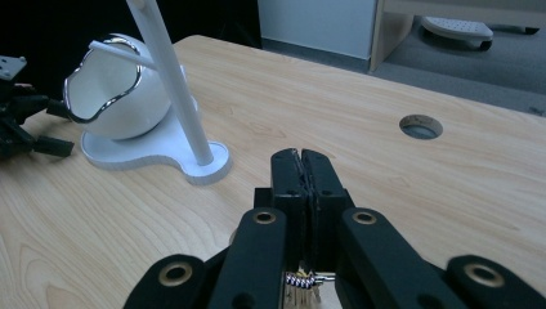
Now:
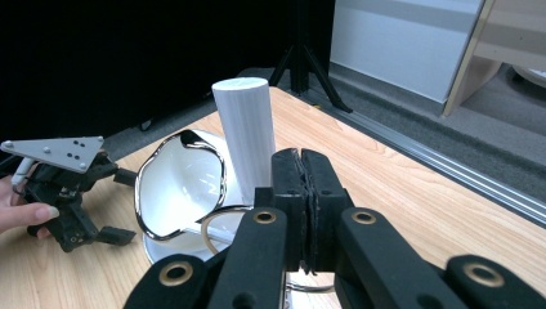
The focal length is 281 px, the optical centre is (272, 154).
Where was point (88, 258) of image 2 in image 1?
[28, 171]
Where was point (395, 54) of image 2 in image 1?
[320, 21]
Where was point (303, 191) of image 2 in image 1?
on the gripper
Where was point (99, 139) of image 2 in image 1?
[21, 59]
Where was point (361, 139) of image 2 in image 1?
[272, 55]
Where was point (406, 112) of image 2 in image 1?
hidden
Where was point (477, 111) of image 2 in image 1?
[397, 64]
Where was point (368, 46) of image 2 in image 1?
[296, 18]
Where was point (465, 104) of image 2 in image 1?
[387, 60]
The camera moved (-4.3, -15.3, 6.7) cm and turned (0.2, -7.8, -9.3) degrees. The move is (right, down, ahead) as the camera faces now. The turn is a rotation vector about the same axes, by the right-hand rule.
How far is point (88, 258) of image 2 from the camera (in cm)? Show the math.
Same point in image 1: (28, 171)
Lens distortion: small
With the camera's turn undone = (28, 171) rotated by (-0.2, 7.8, 9.3) degrees = (89, 137)
Parallax in y = 137 - 258 = -121 px
Pixels from centre = 137 - 154 = -17 px
Depth = (focal length · move down - pixels from centre · move ahead) / parallax = (281 · (-15.3) - (-17) · 6.7) / (-121) = (-4299.3 - (-113.9)) / (-121) = -4185.4 / (-121) = 34.6 cm
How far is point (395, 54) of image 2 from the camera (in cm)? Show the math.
Same point in image 1: (320, 21)
Lens distortion: small
With the camera's turn undone = (320, 21) rotated by (-0.2, 7.8, 9.3) degrees = (382, 30)
Parallax in y = 30 - 54 = -24 px
Pixels from centre = 30 - 154 = -124 px
Depth = (focal length · move down - pixels from centre · move ahead) / parallax = (281 · (-15.3) - (-124) · 6.7) / (-24) = (-4299.3 - (-830.8)) / (-24) = -3468.5 / (-24) = 144.5 cm
